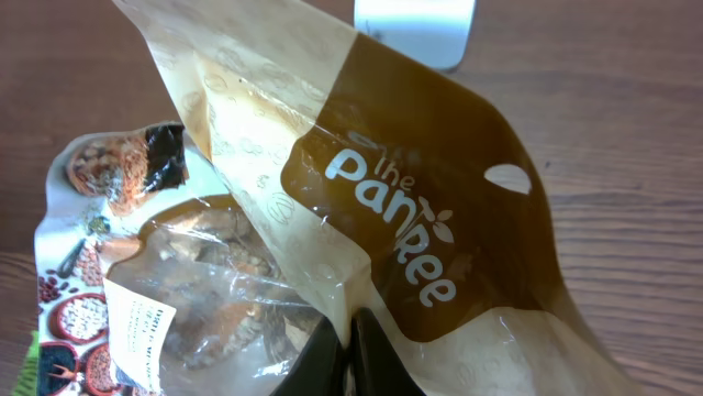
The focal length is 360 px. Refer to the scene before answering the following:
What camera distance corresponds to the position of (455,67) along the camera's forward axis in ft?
1.03

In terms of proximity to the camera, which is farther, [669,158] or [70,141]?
[70,141]

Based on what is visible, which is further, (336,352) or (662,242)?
(662,242)

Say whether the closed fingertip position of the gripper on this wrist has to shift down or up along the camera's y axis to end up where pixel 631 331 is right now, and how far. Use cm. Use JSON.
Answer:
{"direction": "down", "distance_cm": 6.3}

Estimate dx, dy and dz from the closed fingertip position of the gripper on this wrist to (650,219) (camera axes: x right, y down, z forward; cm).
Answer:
(23.0, -1.7, 17.3)

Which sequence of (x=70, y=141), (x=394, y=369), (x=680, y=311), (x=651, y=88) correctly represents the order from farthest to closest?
1. (x=70, y=141)
2. (x=651, y=88)
3. (x=680, y=311)
4. (x=394, y=369)

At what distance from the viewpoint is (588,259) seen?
27.0 centimetres

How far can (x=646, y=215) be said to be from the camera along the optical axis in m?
0.27

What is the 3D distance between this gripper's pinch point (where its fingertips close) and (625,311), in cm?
26.7

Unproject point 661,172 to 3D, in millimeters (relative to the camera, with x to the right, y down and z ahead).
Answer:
(242, -19, 272)

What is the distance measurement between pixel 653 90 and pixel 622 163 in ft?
0.22

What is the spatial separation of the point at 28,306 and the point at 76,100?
21.1 cm

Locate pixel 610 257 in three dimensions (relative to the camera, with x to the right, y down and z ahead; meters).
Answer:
(0.198, 0.047, 0.267)

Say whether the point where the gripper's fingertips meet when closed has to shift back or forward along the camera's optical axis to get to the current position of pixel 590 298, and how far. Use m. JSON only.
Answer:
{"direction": "forward", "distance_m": 0.170}

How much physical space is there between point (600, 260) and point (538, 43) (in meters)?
0.19

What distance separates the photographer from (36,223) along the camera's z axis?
1.166 feet

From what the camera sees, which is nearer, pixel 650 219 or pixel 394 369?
pixel 394 369

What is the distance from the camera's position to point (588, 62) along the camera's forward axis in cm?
29.5

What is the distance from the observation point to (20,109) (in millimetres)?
384

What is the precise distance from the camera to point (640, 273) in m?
0.26

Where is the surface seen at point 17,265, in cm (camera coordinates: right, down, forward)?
(-32.8, 6.9, 35.0)

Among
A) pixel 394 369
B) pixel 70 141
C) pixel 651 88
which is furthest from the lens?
pixel 70 141

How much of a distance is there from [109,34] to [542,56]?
436 millimetres

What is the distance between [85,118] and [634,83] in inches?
20.22

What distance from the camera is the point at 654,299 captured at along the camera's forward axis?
10.15 inches

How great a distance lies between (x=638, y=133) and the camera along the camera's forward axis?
0.916 ft

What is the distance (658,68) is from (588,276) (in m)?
0.18
